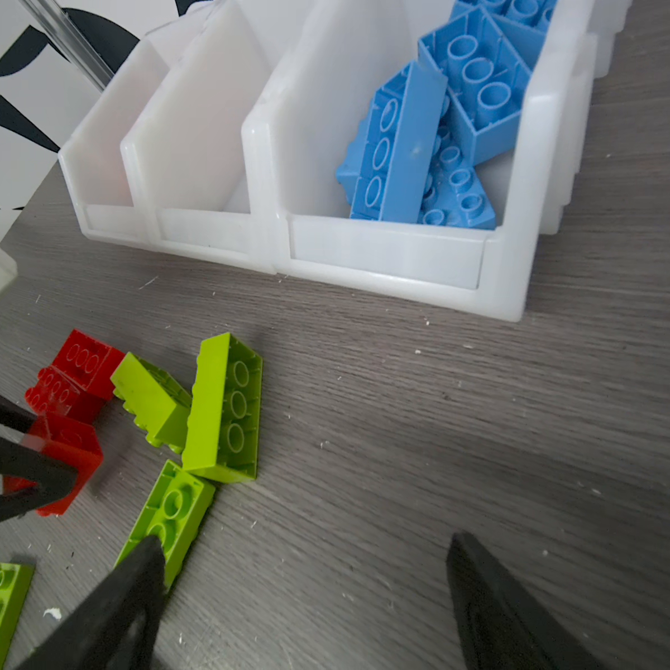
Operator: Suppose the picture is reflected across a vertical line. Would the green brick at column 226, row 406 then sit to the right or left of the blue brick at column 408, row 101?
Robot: right
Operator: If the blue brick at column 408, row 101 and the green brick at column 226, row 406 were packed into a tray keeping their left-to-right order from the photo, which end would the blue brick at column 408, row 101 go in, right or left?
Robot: right
